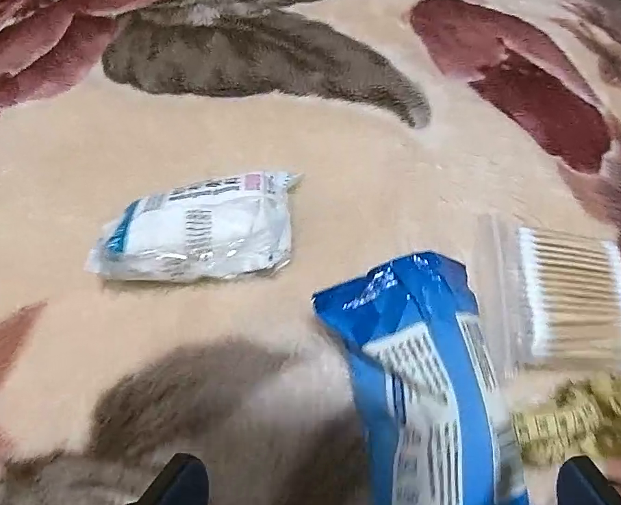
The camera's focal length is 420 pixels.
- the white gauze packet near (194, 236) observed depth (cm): 17.4
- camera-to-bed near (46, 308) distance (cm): 18.2
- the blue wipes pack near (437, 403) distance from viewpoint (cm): 12.4
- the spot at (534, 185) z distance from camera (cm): 22.5
